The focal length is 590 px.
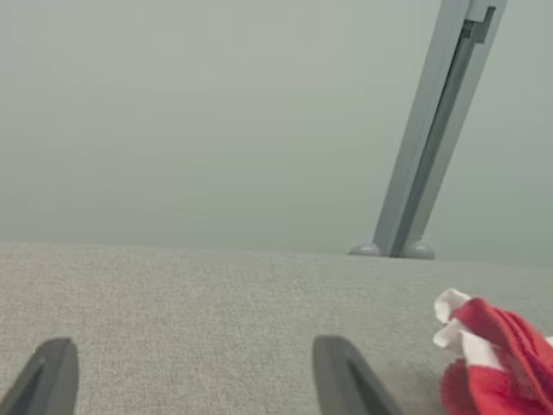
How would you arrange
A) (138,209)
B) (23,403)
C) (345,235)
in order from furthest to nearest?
(345,235) > (138,209) > (23,403)

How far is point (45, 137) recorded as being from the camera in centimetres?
60.6

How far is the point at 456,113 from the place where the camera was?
0.699 metres

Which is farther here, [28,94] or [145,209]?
[145,209]

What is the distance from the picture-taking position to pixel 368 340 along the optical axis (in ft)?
0.968

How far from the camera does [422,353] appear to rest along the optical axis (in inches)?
11.58

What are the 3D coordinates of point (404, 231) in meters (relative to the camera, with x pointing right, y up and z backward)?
(0.154, -0.032, -0.747)

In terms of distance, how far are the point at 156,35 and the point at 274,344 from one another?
40.3 cm

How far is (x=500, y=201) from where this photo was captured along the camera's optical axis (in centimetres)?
75.4

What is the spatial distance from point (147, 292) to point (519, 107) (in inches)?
21.23

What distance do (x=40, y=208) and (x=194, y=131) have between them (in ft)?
0.611

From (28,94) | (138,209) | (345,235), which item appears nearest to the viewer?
(28,94)

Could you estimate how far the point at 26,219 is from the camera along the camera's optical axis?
2.077 feet

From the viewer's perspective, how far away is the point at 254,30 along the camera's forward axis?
24.07 inches

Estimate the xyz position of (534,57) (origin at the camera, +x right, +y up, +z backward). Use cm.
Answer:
(26.9, 15.4, -69.0)

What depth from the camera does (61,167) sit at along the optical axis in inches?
24.42

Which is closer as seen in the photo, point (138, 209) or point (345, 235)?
point (138, 209)

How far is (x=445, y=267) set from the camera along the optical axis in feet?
1.343

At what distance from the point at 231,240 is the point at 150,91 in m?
0.189

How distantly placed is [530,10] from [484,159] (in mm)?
156

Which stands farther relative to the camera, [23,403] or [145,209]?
[145,209]

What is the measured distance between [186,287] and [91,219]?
1.186 ft

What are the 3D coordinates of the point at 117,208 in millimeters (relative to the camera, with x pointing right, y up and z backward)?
(-174, -1, -650)
